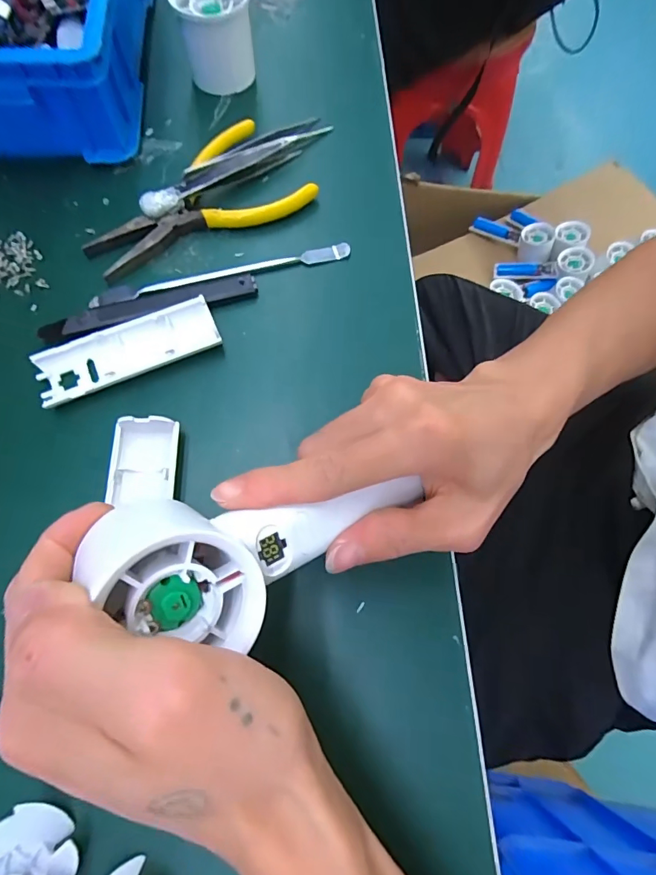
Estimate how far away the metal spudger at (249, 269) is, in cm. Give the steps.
Edges: (89, 302), (350, 249)
Physical size across the line of sight ≈ 17.1 cm
Size in the image = √((350 - 89)² + (302 - 249)²) = 266 px
Focal length ≈ 440 px
Distance from the camera = focal length × physical size / size in the image = 440 × 17.1 / 266 = 28.3 cm
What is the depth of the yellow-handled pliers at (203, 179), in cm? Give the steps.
Edges: (85, 254), (332, 127)
Physical size across the line of sight ≈ 18.7 cm
Size in the image = √((332 - 85)² + (254 - 127)²) = 278 px
Distance from the camera = focal length × physical size / size in the image = 440 × 18.7 / 278 = 29.6 cm
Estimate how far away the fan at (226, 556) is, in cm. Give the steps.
Edges: (90, 528), (419, 499)
Physical size across the line of sight ≈ 13.0 cm
Size in the image = √((419 - 90)² + (528 - 499)²) = 330 px
Distance from the camera = focal length × physical size / size in the image = 440 × 13.0 / 330 = 17.3 cm
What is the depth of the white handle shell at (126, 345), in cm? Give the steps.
Edges: (38, 380), (212, 315)
Physical size across the line of sight ≈ 10.9 cm
Size in the image = √((212 - 38)² + (380 - 315)²) = 186 px
Distance from the camera = focal length × physical size / size in the image = 440 × 10.9 / 186 = 25.8 cm
